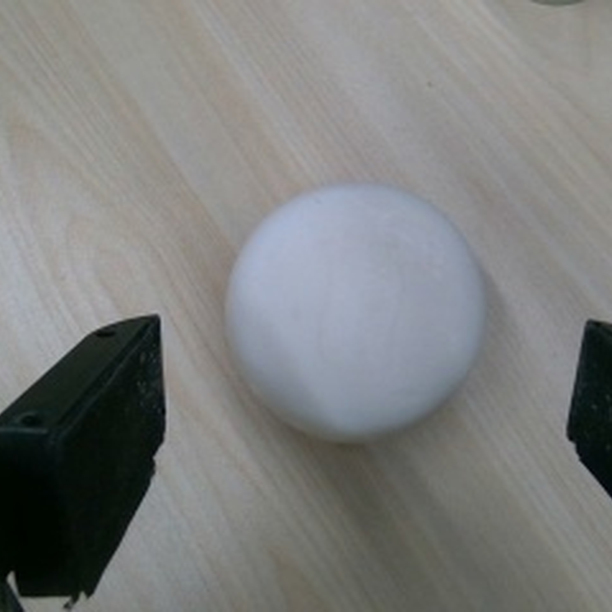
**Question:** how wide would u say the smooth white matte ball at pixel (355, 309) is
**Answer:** around 0.064 metres

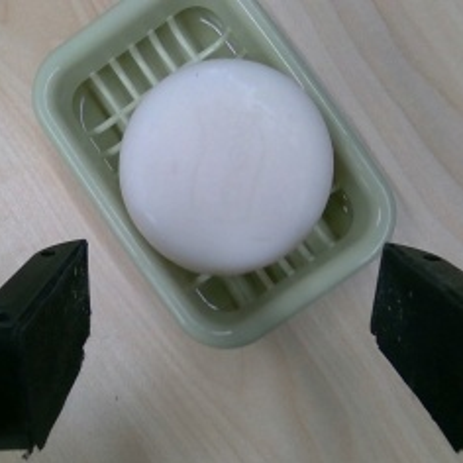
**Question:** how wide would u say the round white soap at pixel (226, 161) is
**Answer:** around 0.063 metres

